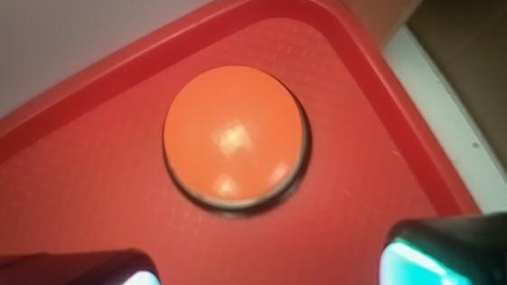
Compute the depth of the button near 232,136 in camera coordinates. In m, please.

around 0.151 metres

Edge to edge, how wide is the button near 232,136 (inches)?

around 2.9 inches

